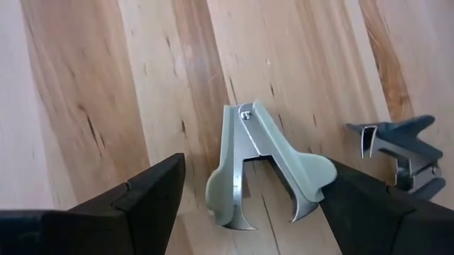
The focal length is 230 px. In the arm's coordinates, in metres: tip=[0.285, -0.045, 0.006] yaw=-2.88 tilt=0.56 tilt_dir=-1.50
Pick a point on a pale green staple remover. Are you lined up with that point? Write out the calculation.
Pale green staple remover: at (282, 150)
Where the gripper would land: (246, 169)
Gap right in the picture ~ 0.010 m
Gap up in the picture ~ 0.008 m
Picture right, in the arm's axes = (cos(yaw), sin(yaw)) = (cos(-2.88), sin(-2.88)) = (-0.966, -0.259)
Picture up, in the arm's axes = (-sin(yaw), cos(yaw)) = (0.259, -0.966)
Move = gap right * picture right + gap up * picture up = 0.010 * (-0.966, -0.259) + 0.008 * (0.259, -0.966) = (-0.008, -0.010) m
New position = tip + move = (0.285, -0.045) + (-0.008, -0.010) = (0.277, -0.055) m
Distance to move = sqrt((-0.008)**2 + (-0.010)**2) = 0.013 m
Lined up (within 0.02 m)? 0.013 < 0.02, so yes
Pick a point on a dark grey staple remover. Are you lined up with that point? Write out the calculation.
Dark grey staple remover: at (401, 153)
Where the gripper would land: (246, 169)
Gap right in the picture ~ 0.069 m
Gap up in the picture ~ 0.006 m
Picture right, in the arm's axes = (cos(yaw), sin(yaw)) = (cos(-2.88), sin(-2.88)) = (-0.966, -0.259)
Picture up, in the arm's axes = (-sin(yaw), cos(yaw)) = (0.259, -0.966)
Move = gap right * picture right + gap up * picture up = 0.069 * (-0.966, -0.259) + 0.006 * (0.259, -0.966) = (-0.065, -0.024) m
New position = tip + move = (0.285, -0.045) + (-0.065, -0.024) = (0.220, -0.069) m
Distance to move = sqrt((-0.065)**2 + (-0.024)**2) = 0.069 m
Lined up (within 0.02 m)? 0.069 >= 0.02, so no
